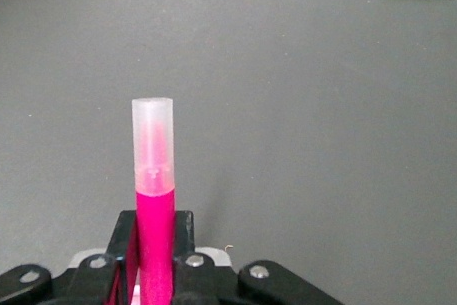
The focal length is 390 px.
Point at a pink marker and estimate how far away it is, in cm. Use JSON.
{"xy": [153, 111], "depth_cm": 15.2}
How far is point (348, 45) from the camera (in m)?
0.495
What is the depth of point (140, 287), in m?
0.146
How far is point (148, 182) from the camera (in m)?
0.148
